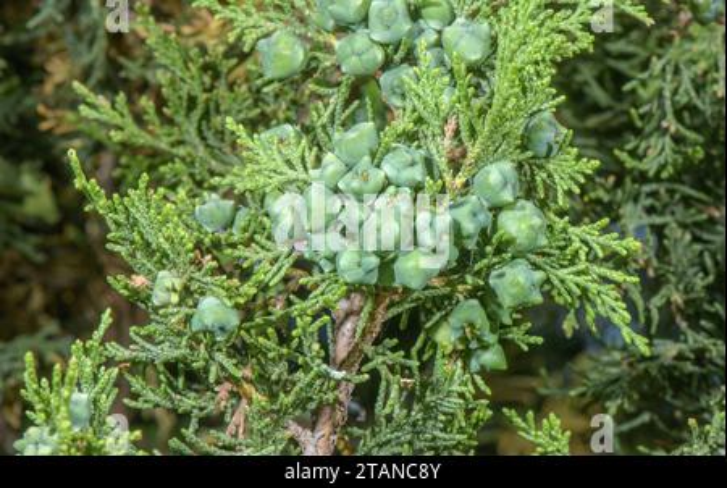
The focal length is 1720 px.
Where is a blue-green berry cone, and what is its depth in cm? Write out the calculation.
Position in the image: (517, 285)
Endpoints: (490, 278), (540, 291)
Apparent size = sqrt((540 - 490)^2 + (291 - 278)^2) = 52 px
Real size: about 1.1 cm
Depth = focal length * real size / apparent size = 1720 * 1.1 / 52 = 36.4 cm
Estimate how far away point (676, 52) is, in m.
0.481
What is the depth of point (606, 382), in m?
0.484
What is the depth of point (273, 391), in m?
0.384
